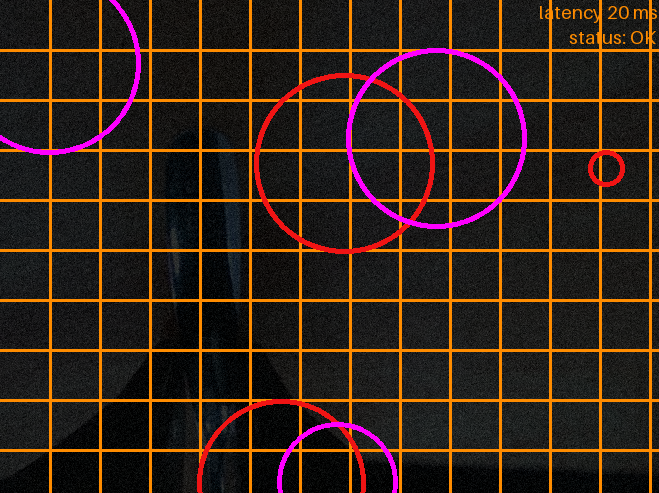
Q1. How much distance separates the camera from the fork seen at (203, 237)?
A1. Close to 126 millimetres.

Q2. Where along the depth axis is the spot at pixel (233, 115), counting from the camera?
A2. Depth: 120 millimetres.

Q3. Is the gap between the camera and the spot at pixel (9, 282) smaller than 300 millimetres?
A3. yes

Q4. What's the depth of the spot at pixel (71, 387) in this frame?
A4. Estimated at 147 millimetres.

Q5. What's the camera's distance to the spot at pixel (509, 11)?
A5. Approximately 119 millimetres.

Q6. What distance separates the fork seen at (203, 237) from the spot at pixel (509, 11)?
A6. I'd say 63 millimetres.

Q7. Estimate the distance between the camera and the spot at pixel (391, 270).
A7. About 144 millimetres from the camera.

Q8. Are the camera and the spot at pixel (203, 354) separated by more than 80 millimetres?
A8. yes

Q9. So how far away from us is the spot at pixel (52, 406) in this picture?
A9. 149 millimetres or so.

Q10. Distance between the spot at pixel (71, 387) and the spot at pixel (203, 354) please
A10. Just about 36 millimetres.

